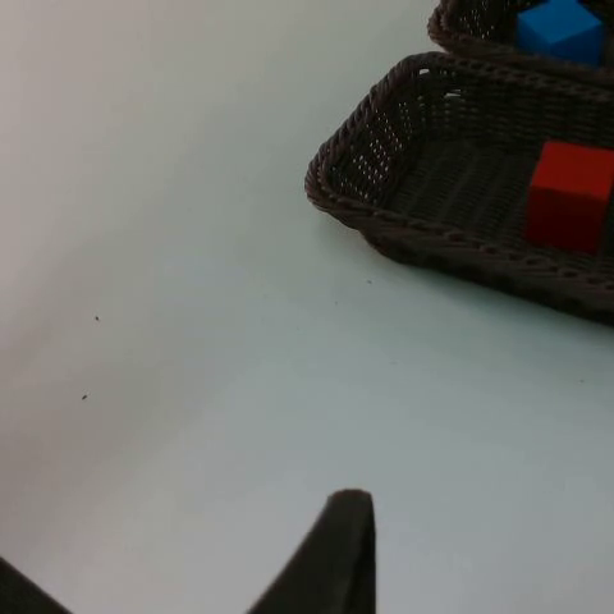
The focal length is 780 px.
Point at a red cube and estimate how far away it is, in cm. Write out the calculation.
Position in the image: (572, 193)
Edge pixels: (557, 248), (581, 146)
Size in the image = √((581 - 557)² + (248 - 146)²) = 105 px
Actual size ≈ 6.8 cm
Depth = focal length · actual size / size in the image = 780 · 6.8 / 105 = 50.5 cm
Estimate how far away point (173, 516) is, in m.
0.42
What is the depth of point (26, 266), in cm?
55.1
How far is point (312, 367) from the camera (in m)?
0.48
